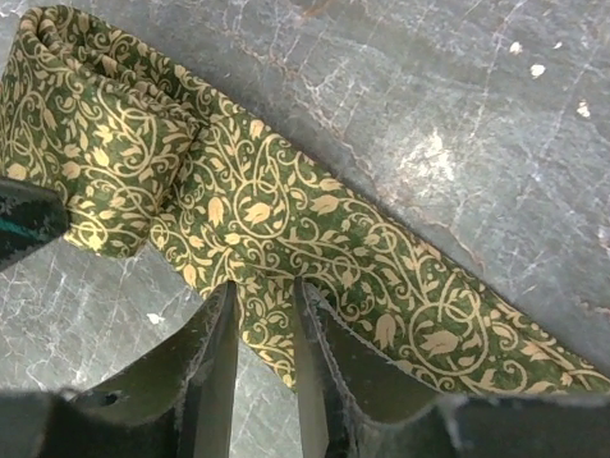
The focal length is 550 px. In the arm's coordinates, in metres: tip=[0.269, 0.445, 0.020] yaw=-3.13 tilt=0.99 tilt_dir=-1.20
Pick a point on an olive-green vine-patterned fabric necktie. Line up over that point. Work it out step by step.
Olive-green vine-patterned fabric necktie: pixel (170, 169)
Spot straight below the gripper: (271, 293)
Error right in the image ~ -0.024 m
Error up in the image ~ 0.033 m
Image right, in the arm's axes = (cos(yaw), sin(yaw)) = (cos(-3.13), sin(-3.13)) = (-1.000, -0.012)
Image up, in the arm's axes = (-sin(yaw), cos(yaw)) = (0.012, -1.000)
Move = error right * image right + error up * image up = -0.024 * (-1.000, -0.012) + 0.033 * (0.012, -1.000) = (0.024, -0.033) m
New position = tip + move = (0.269, 0.445) + (0.024, -0.033) = (0.293, 0.412) m
Length of the move = sqrt(0.024**2 + (-0.033)**2) = 0.041 m
Lined up to begin with (within 0.02 m)? 0.041 >= 0.02, so no
